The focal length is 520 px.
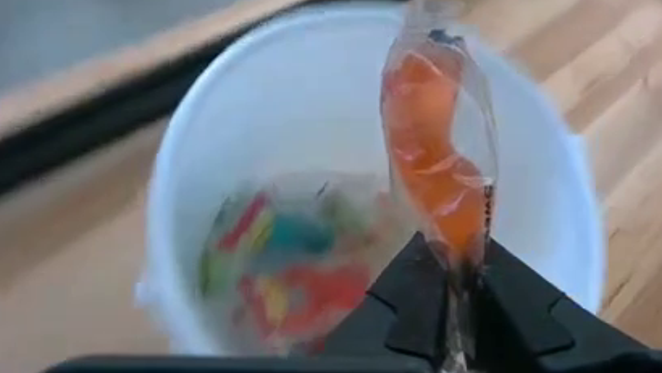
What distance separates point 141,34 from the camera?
1250mm

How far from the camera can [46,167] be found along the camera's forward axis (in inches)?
9.73

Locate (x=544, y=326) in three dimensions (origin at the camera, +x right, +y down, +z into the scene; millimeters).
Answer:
(27, 18, 63)

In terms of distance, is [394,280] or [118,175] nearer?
[394,280]

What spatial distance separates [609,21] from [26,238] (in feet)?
1.350

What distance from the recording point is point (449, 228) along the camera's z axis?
9.4 centimetres

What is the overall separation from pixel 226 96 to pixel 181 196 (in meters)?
0.034

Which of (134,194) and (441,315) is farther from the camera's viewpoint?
(134,194)

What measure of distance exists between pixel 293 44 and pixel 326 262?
0.290 feet

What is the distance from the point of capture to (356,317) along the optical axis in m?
0.069

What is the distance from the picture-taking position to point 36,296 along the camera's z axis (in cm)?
23.4

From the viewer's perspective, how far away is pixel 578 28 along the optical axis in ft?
1.234

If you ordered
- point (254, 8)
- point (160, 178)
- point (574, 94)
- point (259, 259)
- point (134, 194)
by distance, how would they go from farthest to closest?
point (574, 94) → point (254, 8) → point (134, 194) → point (259, 259) → point (160, 178)

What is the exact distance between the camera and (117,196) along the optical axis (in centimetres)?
25.5

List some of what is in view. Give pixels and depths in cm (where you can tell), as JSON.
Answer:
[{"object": "white basket", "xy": [305, 112], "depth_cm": 19.9}, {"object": "clear wrapper", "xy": [435, 152]}]

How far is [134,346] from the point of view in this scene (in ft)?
0.775

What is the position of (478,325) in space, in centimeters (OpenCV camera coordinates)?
(2.3, 2.2, 8.0)

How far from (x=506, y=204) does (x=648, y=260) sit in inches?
7.05
